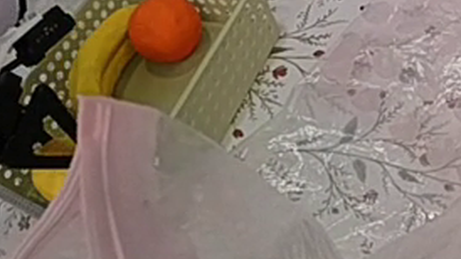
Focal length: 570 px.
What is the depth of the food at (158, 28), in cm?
58.6
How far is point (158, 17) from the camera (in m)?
0.567
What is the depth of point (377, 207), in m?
0.419
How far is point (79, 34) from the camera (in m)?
0.614
